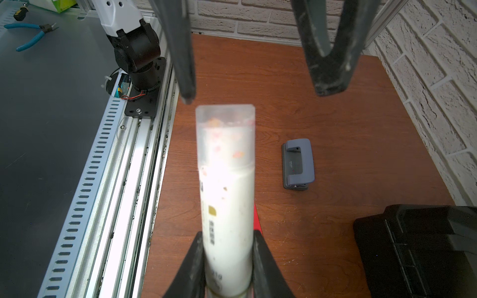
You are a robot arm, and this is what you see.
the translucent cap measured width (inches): 0.9
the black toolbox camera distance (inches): 9.3
